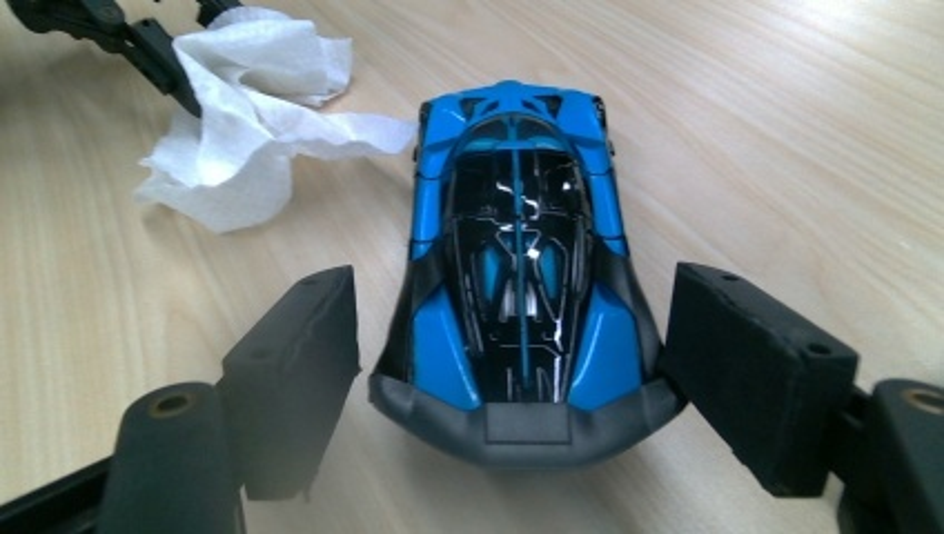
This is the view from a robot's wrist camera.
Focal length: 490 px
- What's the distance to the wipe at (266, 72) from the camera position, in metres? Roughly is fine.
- 0.20 m
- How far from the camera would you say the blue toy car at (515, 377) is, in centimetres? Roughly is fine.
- 11 cm
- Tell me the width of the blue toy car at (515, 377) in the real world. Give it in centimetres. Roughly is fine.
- 6 cm
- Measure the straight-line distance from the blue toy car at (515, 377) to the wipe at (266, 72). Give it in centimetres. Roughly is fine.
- 17 cm
